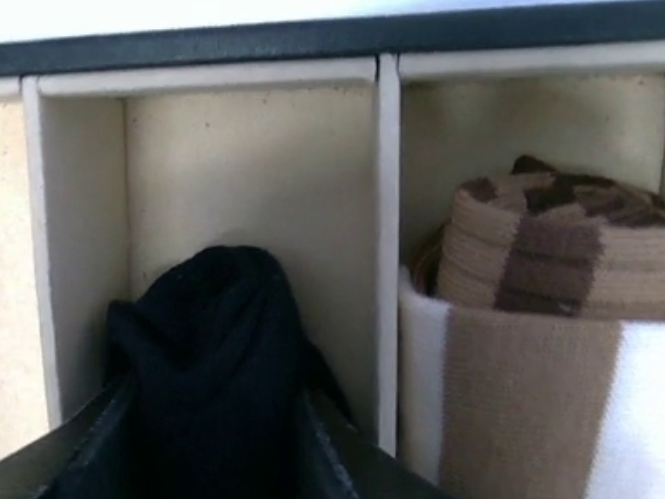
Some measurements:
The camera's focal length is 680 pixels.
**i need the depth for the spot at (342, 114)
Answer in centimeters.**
14.6 centimeters

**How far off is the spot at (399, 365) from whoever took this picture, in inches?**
4.5 inches

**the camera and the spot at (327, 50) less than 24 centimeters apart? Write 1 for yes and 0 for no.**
1

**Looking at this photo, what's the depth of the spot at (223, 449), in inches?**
4.9 inches

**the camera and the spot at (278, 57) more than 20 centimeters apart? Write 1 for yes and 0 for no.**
0

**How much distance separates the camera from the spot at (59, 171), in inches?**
4.5 inches

